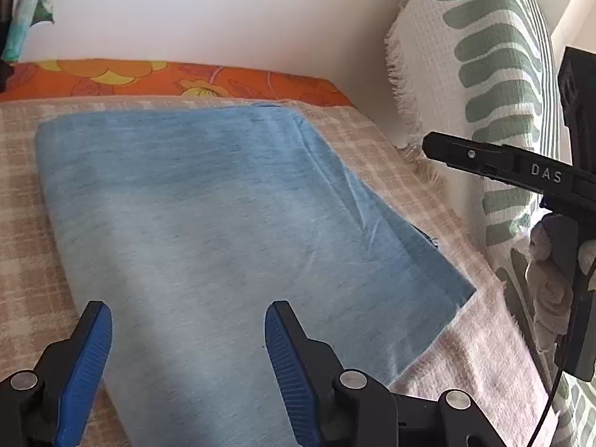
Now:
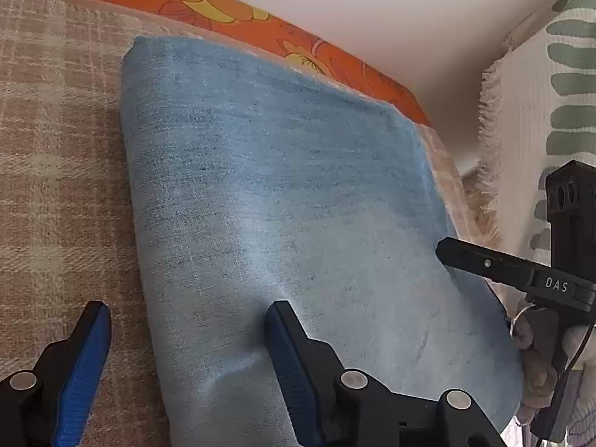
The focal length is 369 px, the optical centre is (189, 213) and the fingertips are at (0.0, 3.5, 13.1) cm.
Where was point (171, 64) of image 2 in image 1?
[57, 135]
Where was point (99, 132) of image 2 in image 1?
[34, 189]
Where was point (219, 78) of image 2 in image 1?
[90, 134]
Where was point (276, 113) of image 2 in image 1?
[138, 142]
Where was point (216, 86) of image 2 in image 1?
[88, 140]
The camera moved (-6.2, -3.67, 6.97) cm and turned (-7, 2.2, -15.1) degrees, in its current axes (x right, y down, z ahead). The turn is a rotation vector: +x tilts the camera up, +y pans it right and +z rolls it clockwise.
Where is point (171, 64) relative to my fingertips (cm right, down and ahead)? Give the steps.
In image 1: (57, 135)
Lens distortion: too large to triangulate
Depth by eye ≈ 13.7 cm
Right of the camera ≈ -0.7 cm
Down from the camera ≈ -5.9 cm
From the fingertips = (right, down, depth) − fingertips = (-0.7, -5.9, 13.7) − (0.0, 3.5, 13.1) = (-0.7, -9.4, 0.6) cm
Is that point where the fingertips would close? no
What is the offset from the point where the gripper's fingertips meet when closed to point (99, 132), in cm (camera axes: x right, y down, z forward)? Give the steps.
In image 1: (34, 189)
Lens distortion: too large to triangulate
Depth by eye ≈ 15.0 cm
Right of the camera ≈ -3.8 cm
Down from the camera ≈ -3.5 cm
From the fingertips = (right, down, depth) − fingertips = (-3.8, -3.5, 15.0) − (0.0, 3.5, 13.1) = (-3.8, -7.0, 1.9) cm
Is that point where the fingertips would close? no
